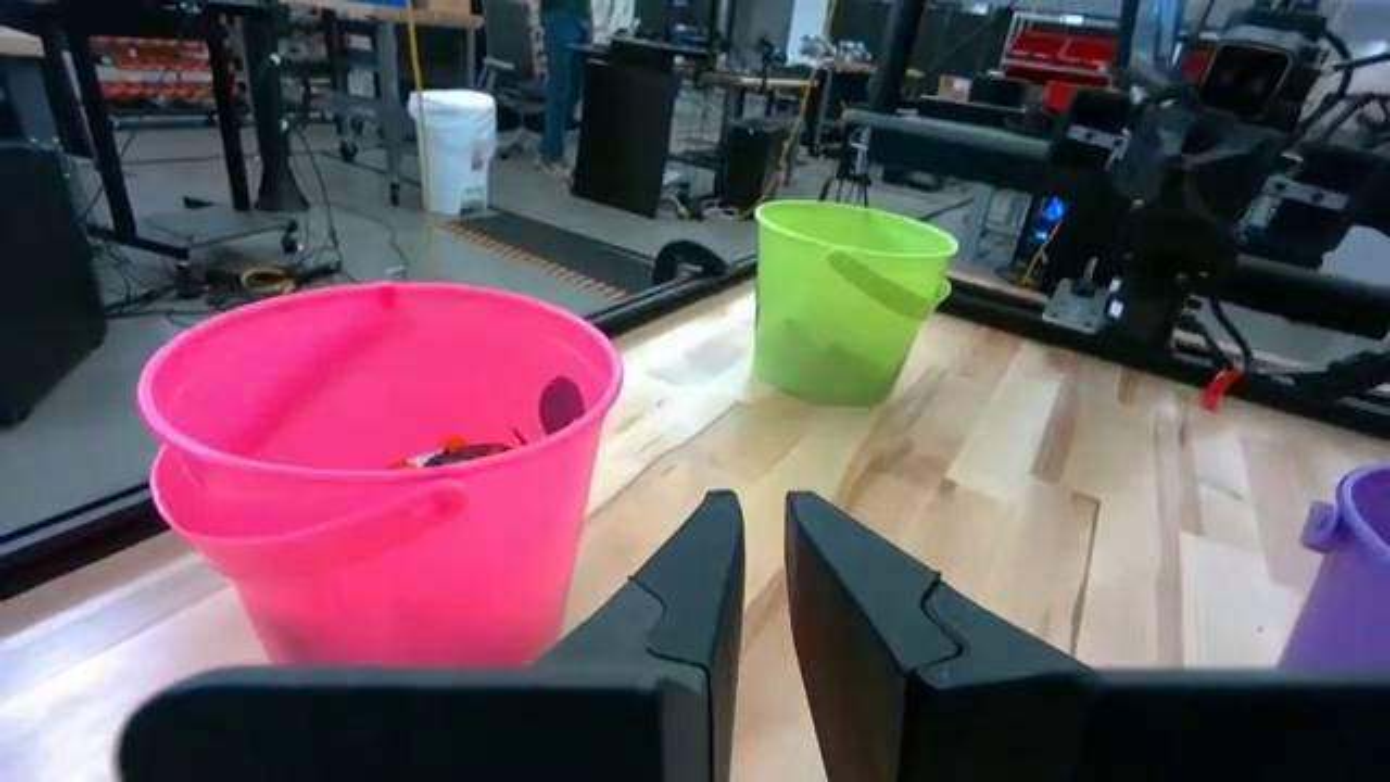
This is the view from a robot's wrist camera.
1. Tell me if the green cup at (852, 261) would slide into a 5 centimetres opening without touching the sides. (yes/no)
no
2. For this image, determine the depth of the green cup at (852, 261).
43.9 centimetres
